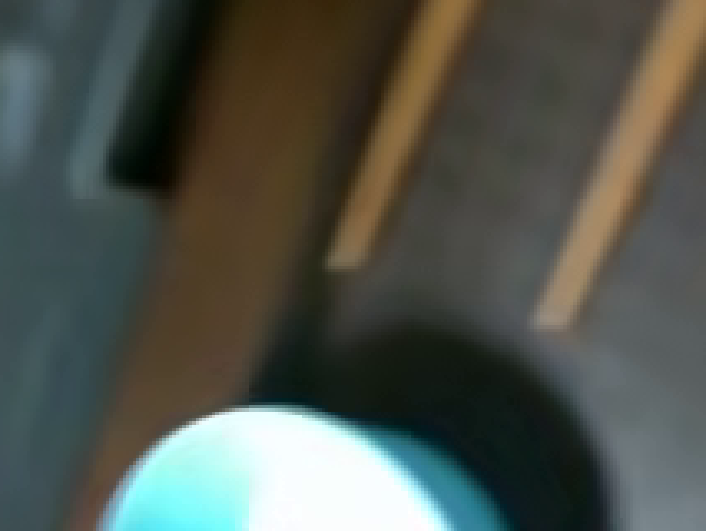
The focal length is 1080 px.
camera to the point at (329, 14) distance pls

roughly 32.3 cm

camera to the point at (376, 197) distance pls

roughly 31.4 cm

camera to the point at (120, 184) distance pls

roughly 34.2 cm

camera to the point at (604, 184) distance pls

roughly 27.5 cm

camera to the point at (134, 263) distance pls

roughly 35.6 cm

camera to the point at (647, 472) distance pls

roughly 26.7 cm

